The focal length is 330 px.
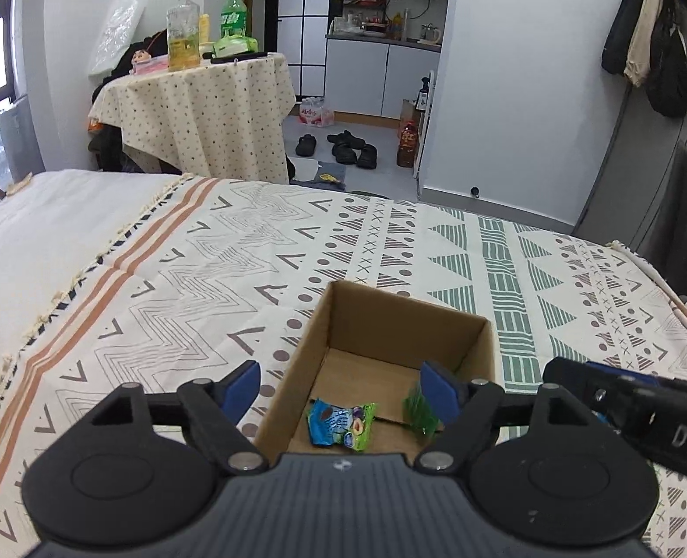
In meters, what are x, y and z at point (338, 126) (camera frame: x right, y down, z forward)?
(-0.040, -1.209, 2.384)

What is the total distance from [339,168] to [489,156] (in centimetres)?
83.2

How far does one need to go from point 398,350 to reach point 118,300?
396mm

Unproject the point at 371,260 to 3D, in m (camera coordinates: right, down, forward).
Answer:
(0.043, -0.029, 0.502)

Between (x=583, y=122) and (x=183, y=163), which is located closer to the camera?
(x=183, y=163)

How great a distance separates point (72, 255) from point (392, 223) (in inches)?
24.18

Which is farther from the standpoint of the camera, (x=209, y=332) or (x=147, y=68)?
(x=147, y=68)

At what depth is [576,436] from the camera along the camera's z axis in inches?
2.19

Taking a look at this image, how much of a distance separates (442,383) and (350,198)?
0.556 meters

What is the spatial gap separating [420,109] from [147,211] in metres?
1.577

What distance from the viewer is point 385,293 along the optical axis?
0.295 meters

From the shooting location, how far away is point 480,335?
0.283 meters

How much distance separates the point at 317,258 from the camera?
49.8 centimetres

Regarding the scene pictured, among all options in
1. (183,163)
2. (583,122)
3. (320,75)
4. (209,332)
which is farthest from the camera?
(320,75)

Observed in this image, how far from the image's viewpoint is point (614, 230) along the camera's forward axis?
1143 millimetres

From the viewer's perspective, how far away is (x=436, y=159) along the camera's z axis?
4.973 feet

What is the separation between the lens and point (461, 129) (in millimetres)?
1378

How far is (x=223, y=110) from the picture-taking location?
707mm

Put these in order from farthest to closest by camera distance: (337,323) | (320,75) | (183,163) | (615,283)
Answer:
(320,75)
(183,163)
(615,283)
(337,323)

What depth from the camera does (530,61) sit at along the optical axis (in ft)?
3.410

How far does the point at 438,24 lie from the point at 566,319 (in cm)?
291.6

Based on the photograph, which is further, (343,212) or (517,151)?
(517,151)

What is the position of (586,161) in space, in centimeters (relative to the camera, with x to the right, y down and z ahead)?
(124.7, -61.3, 124.5)
